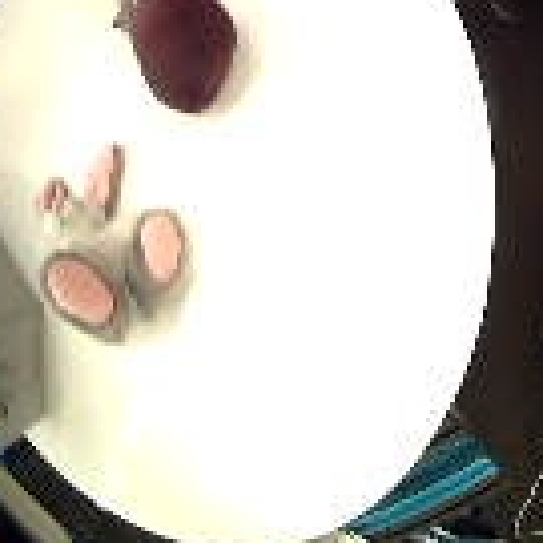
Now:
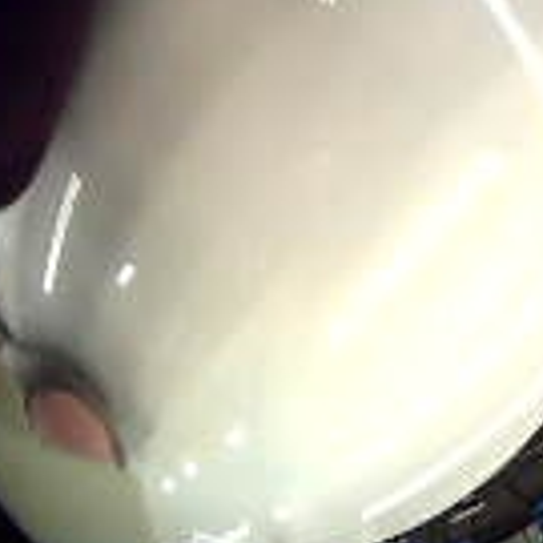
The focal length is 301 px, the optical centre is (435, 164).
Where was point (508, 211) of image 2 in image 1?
[375, 155]
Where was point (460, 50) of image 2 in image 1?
[344, 90]
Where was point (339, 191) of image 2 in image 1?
[299, 141]
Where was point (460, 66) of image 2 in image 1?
[345, 96]
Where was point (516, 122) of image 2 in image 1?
[373, 115]
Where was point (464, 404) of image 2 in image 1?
[373, 293]
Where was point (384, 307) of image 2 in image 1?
[316, 197]
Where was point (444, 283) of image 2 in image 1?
[345, 189]
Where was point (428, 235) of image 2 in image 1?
[335, 162]
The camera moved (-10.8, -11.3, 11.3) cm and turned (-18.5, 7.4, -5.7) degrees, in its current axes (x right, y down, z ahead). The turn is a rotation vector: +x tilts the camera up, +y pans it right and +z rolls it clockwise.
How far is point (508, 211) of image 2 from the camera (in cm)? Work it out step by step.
Match in image 1: (375, 155)
Lens distortion: small
Corrected for the turn = (375, 155) rotated by (18.5, -7.4, 5.7) degrees = (334, 42)
Disparity in x = 334 - 508 = -174 px
Pixels from centre = 334 - 435 = -101 px
Depth = (focal length * move right - pixels from centre * move ahead) / disparity = (301 * (-10.8) - (-101) * 11.3) / (-174) = (-3250.8 - (-1141.3)) / (-174) = -2109.5 / (-174) = 12.1 cm
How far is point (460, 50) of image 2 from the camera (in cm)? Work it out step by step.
Match in image 1: (344, 90)
Lens distortion: small
Corrected for the turn = (344, 90) rotated by (18.5, -7.4, 5.7) degrees = (296, -48)
Disparity in x = 296 - 460 = -164 px
Pixels from centre = 296 - 435 = -139 px
Depth = (focal length * move right - pixels from centre * move ahead) / disparity = (301 * (-10.8) - (-139) * 11.3) / (-164) = (-3250.8 - (-1570.7)) / (-164) = -1680.1 / (-164) = 10.2 cm
